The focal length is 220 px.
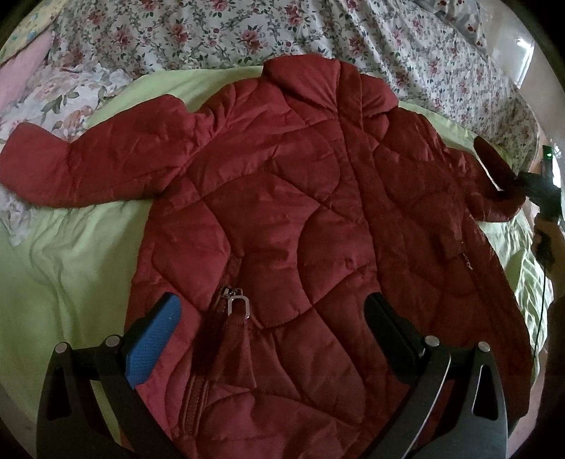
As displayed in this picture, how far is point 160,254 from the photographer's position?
179 millimetres

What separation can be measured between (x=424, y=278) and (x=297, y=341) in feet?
0.526

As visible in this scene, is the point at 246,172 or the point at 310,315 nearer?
the point at 310,315

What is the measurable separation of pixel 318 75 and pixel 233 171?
230 millimetres

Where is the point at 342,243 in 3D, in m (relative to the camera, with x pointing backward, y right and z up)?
(-0.205, 0.068, -0.012)

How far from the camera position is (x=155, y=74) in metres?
0.322

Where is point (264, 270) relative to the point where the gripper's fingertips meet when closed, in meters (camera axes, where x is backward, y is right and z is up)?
(-0.056, -0.007, 0.001)

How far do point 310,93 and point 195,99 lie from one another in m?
0.191

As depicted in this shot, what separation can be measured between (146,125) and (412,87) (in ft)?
1.883

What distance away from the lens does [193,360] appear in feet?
0.468

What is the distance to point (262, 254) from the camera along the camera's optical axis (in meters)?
0.193

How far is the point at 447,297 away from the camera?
0.184 m

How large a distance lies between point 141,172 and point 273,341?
23.1cm

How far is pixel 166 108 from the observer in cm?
23.7

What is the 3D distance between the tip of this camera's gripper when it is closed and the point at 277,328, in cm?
5.4

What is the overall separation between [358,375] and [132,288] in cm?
21.1

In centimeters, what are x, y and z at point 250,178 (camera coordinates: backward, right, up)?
(-22.4, -2.4, 5.6)

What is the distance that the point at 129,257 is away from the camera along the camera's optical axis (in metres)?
0.201

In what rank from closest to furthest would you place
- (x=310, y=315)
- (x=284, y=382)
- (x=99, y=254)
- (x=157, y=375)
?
(x=157, y=375) → (x=284, y=382) → (x=310, y=315) → (x=99, y=254)

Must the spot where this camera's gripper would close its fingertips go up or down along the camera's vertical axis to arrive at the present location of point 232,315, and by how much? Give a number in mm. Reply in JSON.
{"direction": "down", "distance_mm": 33}

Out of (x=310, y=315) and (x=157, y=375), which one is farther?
(x=310, y=315)

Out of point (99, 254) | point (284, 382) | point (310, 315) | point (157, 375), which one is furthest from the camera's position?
point (99, 254)

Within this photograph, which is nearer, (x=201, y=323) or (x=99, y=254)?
(x=201, y=323)

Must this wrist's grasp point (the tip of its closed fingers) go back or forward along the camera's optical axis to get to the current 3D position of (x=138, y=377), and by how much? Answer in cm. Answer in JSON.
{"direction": "back", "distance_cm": 7.2}

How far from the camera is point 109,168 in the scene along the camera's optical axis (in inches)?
8.64

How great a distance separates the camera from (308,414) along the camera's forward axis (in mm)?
130

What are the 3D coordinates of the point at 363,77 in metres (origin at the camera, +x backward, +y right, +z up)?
(-0.295, 0.164, 0.277)
